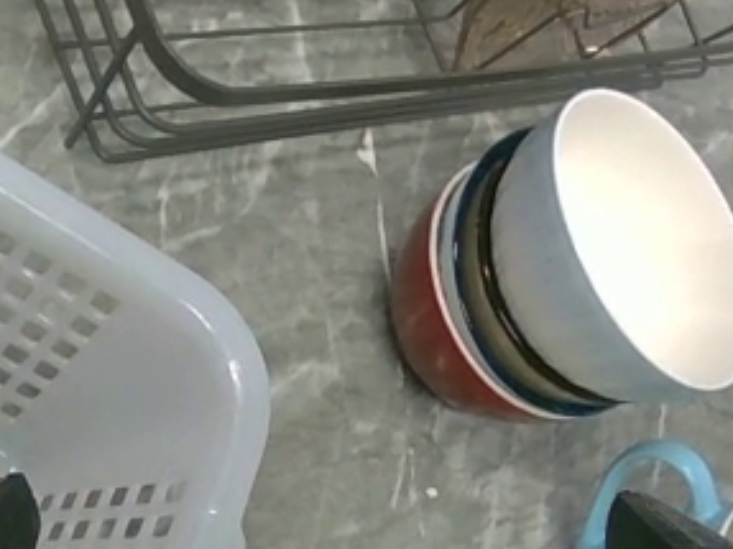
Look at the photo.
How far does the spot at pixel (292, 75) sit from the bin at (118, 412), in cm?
22.0 cm.
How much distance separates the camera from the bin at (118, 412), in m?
0.300 m.
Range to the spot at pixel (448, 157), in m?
0.511 m.
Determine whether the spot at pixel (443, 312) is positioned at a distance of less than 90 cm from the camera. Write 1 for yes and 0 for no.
1
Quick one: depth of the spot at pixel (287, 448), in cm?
40.1 cm.
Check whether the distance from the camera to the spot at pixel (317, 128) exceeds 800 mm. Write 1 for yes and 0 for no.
0
